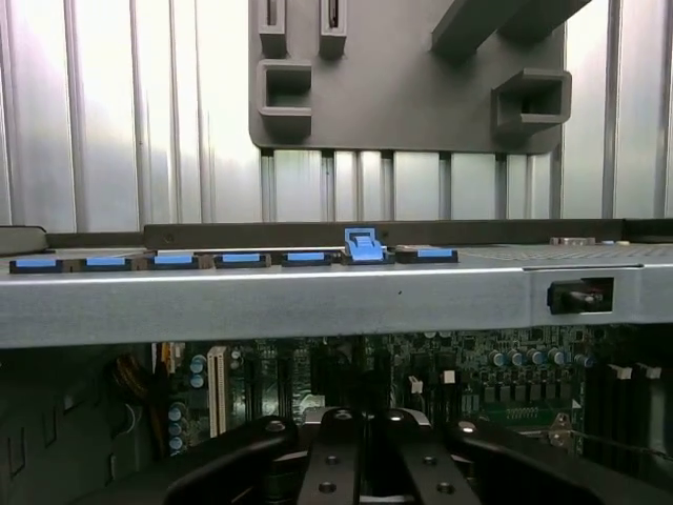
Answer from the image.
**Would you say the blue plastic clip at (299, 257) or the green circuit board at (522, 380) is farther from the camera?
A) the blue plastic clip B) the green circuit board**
B)

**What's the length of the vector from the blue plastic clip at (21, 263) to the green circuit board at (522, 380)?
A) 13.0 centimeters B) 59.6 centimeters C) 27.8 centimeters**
C)

